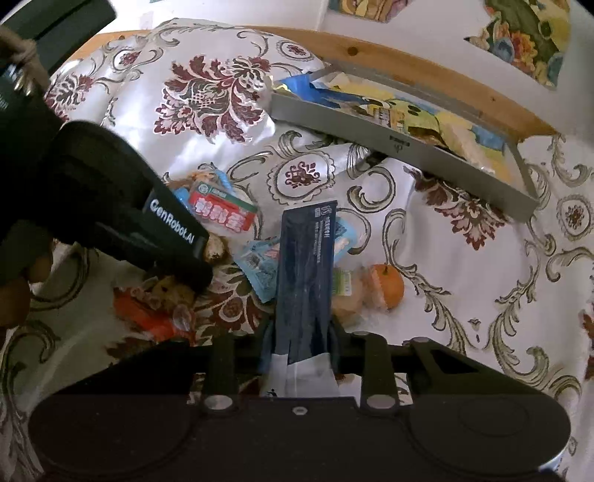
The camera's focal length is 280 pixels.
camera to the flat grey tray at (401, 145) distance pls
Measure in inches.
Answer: The flat grey tray at (401, 145) sits about 10.8 inches away.
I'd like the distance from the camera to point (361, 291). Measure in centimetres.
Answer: The depth is 18.3 centimetres.
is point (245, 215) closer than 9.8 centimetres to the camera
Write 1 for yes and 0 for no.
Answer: 0
